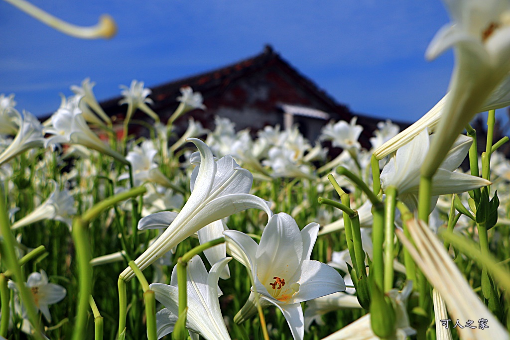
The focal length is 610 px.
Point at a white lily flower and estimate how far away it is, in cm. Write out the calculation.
Position in the image: (205, 204)
Opposite edges: (125, 279), (243, 169)
Size in pixels = sqrt((243 - 125)^2 + (279 - 169)^2) = 161 px
Physical size: about 14.8 cm
Depth = focal length * physical size / size in pixels = 610 * 14.8 / 161 = 56.1 cm
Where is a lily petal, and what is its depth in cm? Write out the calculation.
Position in the image: (317, 281)
Opposite edges: (289, 300), (339, 274)
Size in pixels = sqrt((339 - 289)^2 + (300 - 274)^2) = 56 px
Physical size: about 4.9 cm
Depth = focal length * physical size / size in pixels = 610 * 4.9 / 56 = 53.4 cm
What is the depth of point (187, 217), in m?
0.56
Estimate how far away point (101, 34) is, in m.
0.36
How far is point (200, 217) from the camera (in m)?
0.56
